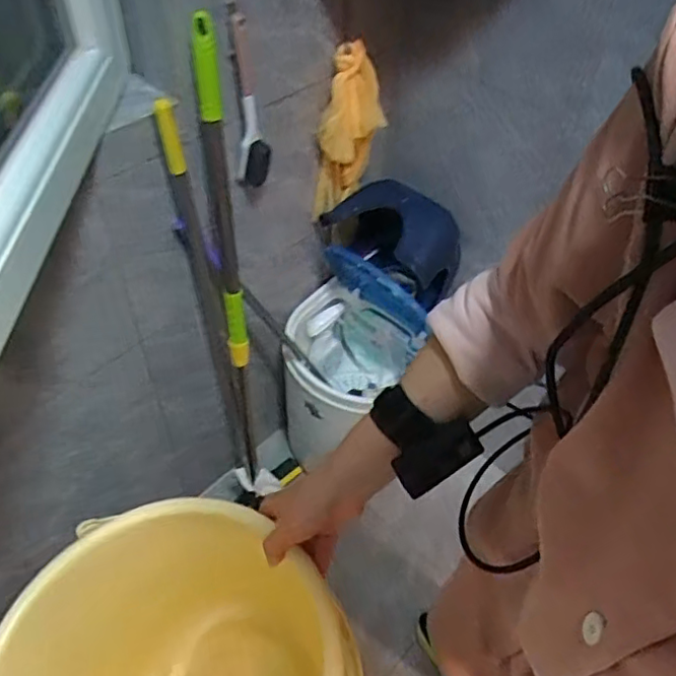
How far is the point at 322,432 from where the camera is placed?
1.650 m

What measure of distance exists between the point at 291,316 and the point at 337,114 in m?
0.435

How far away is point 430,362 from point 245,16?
644mm

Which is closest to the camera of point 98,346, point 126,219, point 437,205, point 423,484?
point 423,484

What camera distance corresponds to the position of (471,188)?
3.928 ft

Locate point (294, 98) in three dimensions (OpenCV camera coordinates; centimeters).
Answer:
(-7.2, -39.9, 104.2)

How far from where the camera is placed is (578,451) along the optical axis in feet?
1.029

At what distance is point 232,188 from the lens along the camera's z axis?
1.006 meters

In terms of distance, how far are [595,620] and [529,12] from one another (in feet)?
3.105

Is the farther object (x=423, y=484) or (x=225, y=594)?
(x=225, y=594)

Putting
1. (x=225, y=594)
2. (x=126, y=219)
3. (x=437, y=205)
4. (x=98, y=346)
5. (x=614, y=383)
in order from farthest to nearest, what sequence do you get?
(x=437, y=205) > (x=98, y=346) > (x=126, y=219) > (x=225, y=594) > (x=614, y=383)

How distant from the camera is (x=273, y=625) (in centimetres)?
82.5

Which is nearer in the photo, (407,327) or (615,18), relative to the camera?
(615,18)

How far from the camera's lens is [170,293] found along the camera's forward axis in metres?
1.050

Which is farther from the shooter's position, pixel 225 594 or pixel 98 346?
pixel 98 346

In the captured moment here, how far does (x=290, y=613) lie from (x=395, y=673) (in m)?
0.573

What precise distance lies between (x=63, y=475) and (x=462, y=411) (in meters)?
0.836

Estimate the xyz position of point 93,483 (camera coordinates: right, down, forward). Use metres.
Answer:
(-0.455, 0.272, 1.164)

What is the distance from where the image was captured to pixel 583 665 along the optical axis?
0.979 ft

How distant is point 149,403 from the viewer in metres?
1.145

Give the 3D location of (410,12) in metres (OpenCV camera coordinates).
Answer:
(0.156, -0.698, 1.340)

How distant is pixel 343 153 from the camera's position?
3.885 feet

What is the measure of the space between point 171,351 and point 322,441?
641 millimetres
